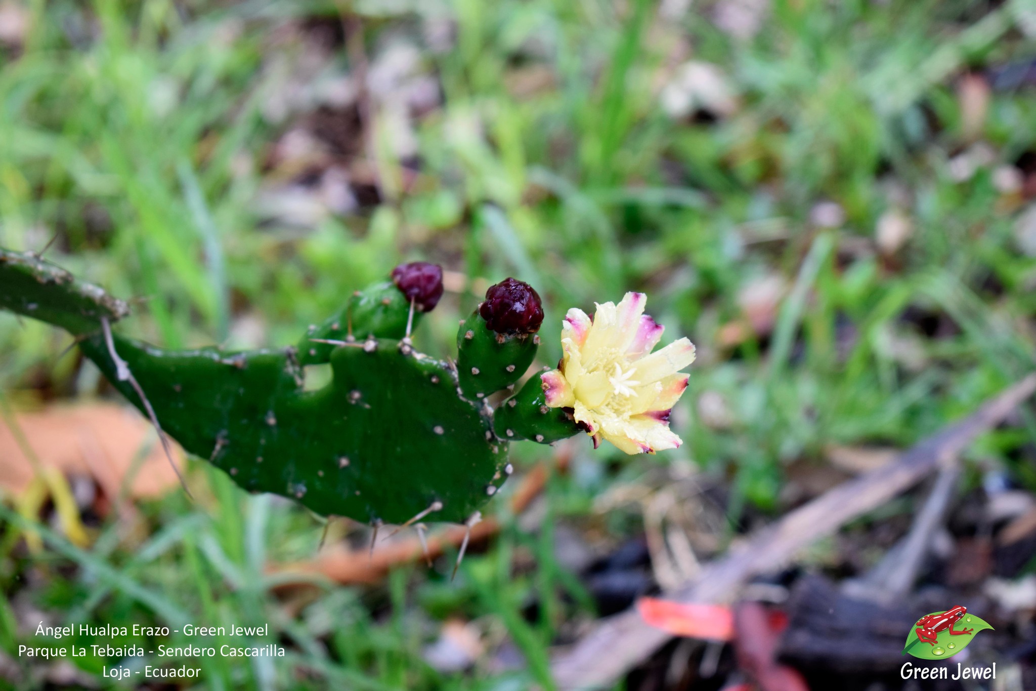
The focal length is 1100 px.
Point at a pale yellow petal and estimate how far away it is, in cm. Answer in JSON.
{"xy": [665, 362], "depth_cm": 40.8}
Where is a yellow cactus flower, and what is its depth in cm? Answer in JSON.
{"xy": [620, 375], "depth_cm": 40.7}
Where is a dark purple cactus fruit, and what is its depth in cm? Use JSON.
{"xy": [512, 308], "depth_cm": 39.6}
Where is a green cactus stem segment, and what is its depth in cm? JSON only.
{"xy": [327, 429], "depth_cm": 48.7}
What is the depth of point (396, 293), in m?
0.478
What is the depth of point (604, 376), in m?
0.400
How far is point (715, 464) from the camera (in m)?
0.802
